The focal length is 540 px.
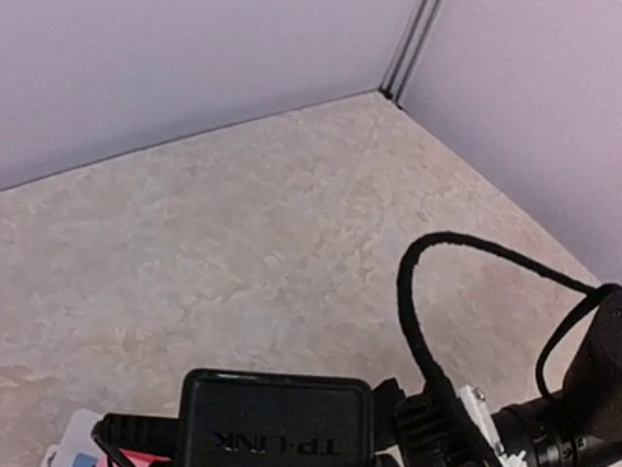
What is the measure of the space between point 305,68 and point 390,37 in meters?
0.18

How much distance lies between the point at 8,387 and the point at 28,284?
10.1 cm

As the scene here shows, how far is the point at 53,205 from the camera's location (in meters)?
0.49

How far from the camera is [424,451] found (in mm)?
197

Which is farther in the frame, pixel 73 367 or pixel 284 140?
pixel 284 140

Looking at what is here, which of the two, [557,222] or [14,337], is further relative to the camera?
[557,222]

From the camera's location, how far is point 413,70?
88.5 cm

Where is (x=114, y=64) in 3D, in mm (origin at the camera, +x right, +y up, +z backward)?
(-197, 172, -500)

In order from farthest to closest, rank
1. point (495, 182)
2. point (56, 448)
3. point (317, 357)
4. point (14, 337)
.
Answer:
point (495, 182) → point (317, 357) → point (14, 337) → point (56, 448)

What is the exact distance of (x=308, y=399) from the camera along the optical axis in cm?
9.0

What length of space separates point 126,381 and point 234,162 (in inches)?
11.99

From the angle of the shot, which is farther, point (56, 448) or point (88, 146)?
point (88, 146)

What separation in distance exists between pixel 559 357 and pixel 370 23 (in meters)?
0.53

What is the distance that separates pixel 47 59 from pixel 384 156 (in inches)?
17.62

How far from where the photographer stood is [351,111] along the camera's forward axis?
785 mm

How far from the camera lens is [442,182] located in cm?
72.0

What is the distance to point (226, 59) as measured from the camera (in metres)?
0.61

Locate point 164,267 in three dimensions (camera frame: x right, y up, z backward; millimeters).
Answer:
(-134, -32, -479)

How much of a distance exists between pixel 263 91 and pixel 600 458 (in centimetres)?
58.8

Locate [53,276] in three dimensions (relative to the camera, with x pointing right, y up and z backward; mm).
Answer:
(-224, -39, -432)

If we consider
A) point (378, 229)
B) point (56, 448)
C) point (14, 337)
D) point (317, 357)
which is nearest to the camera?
point (56, 448)

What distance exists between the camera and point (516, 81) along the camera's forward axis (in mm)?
752

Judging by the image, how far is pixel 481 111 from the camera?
81.7 centimetres
